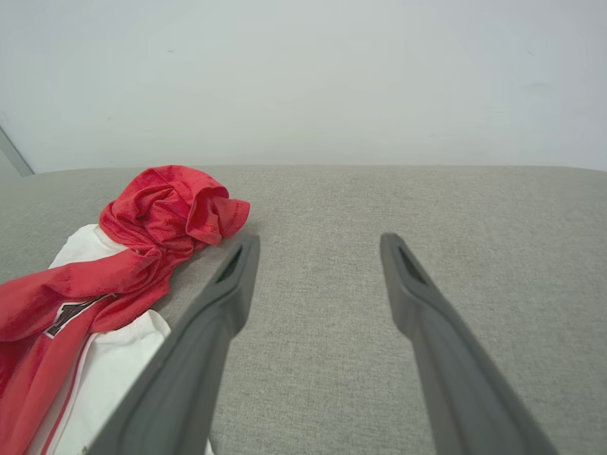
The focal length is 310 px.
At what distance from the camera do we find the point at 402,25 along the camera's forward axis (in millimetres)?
473

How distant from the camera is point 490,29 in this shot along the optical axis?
1.481 feet

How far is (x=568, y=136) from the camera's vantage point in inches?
20.49

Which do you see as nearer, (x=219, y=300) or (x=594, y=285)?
(x=219, y=300)

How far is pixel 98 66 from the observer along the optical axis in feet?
2.02

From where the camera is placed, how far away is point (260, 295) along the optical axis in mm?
278

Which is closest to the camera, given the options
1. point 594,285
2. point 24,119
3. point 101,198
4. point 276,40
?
point 594,285

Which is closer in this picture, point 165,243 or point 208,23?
point 165,243

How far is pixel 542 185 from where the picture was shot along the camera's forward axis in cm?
37.2

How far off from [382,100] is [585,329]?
45.6cm

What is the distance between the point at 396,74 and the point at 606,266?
0.41m

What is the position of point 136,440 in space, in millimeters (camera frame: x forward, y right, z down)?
(51, -27, 35)

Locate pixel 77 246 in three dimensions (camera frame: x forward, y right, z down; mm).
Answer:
(320, -232, 19)

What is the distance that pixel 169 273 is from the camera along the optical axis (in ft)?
0.97

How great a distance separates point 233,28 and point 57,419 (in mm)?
573

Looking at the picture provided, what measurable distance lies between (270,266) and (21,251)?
1.052ft

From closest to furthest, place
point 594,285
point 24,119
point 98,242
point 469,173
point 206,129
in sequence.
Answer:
1. point 594,285
2. point 98,242
3. point 469,173
4. point 206,129
5. point 24,119

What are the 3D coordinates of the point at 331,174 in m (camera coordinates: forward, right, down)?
(0.451, 0.040, -0.078)

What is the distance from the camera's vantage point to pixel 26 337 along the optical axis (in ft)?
0.83

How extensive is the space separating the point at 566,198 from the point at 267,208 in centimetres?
35.6

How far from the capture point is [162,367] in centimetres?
6.2

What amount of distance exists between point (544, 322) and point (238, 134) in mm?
593

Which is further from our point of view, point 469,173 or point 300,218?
point 469,173
